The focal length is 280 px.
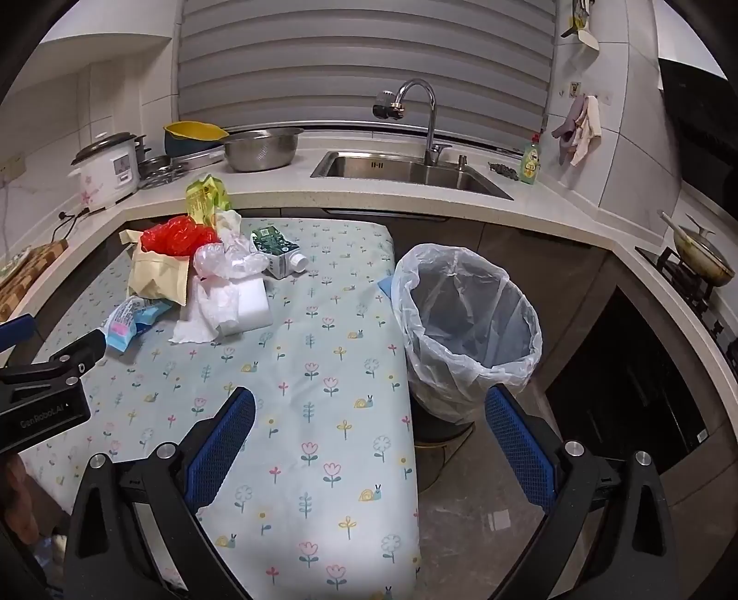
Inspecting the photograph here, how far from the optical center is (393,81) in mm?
867

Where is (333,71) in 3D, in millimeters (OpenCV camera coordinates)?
(-146, -944, 829)

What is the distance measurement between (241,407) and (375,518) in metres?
0.180

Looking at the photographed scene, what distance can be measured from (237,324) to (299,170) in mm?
592

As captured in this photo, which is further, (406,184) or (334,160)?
(334,160)

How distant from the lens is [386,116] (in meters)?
0.736

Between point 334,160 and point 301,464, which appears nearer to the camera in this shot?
point 301,464

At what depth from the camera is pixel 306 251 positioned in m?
0.512

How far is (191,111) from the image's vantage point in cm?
85.6

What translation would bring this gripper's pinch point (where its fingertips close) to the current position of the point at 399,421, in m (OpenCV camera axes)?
(0.027, 0.075, 0.143)

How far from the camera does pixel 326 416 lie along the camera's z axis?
0.271m

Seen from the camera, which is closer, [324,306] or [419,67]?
[324,306]

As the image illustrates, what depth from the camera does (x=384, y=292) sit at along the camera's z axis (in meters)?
0.429

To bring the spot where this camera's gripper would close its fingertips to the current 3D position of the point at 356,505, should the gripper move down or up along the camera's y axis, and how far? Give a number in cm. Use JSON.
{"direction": "down", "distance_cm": 13.0}

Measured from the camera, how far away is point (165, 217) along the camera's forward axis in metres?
0.605

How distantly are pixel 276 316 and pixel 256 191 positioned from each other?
0.382 m

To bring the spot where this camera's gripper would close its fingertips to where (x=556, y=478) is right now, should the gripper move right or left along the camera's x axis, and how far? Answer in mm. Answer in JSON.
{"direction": "right", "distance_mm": 50}

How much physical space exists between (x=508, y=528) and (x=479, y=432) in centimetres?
42.0

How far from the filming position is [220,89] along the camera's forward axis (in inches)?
32.09

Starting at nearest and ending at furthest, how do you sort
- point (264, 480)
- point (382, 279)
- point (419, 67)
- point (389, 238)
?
point (264, 480)
point (382, 279)
point (389, 238)
point (419, 67)

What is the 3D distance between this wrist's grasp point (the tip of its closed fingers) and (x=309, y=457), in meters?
0.157

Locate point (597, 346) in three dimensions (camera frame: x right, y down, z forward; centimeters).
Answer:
(79.9, 12.6, 77.0)

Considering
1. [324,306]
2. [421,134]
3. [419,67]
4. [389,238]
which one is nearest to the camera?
[324,306]

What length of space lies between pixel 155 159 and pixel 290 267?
39.30 inches

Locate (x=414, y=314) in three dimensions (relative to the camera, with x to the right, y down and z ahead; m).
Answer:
(0.057, 0.004, 0.371)

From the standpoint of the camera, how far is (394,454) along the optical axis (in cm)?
24.4

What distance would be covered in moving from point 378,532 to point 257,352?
24.0 centimetres
